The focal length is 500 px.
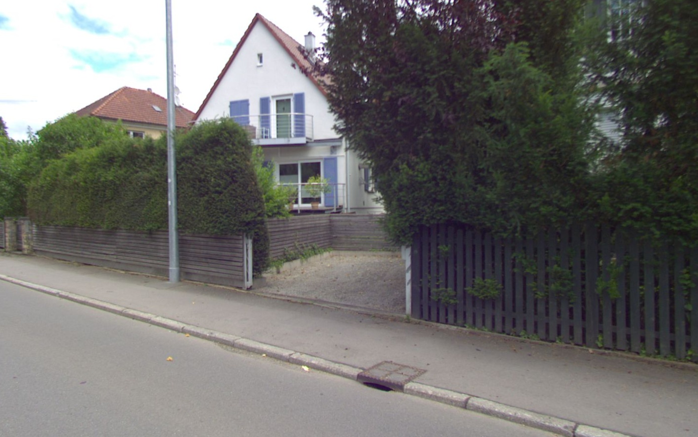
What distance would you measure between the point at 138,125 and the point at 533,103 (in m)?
32.1

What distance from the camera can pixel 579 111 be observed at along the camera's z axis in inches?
202

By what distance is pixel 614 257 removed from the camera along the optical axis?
214 inches

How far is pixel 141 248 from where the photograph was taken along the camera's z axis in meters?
10.9

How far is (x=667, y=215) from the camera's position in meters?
5.07

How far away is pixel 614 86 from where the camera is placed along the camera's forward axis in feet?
15.8

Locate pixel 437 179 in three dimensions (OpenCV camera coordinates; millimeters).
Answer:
(1047, -458, 6149)

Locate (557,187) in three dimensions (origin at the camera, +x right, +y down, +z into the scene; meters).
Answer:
(2.15, -0.32, 5.45)

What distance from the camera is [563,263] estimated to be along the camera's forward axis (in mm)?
5635

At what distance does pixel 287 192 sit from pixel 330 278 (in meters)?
2.81

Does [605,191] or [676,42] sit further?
[605,191]

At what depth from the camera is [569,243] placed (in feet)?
19.4

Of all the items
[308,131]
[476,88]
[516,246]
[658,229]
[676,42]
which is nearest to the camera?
[676,42]

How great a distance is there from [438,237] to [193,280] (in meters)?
5.25

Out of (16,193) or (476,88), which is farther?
(16,193)

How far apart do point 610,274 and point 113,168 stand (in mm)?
10431

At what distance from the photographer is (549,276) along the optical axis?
19.1ft

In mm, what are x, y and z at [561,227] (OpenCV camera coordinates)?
(2446, 102, 6124)

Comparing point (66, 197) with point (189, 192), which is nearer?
point (189, 192)

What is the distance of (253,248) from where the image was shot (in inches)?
351

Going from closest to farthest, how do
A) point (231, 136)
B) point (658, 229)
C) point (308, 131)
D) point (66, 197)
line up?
point (658, 229)
point (231, 136)
point (66, 197)
point (308, 131)

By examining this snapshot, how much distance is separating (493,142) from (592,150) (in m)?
1.08

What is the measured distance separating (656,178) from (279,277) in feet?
23.3
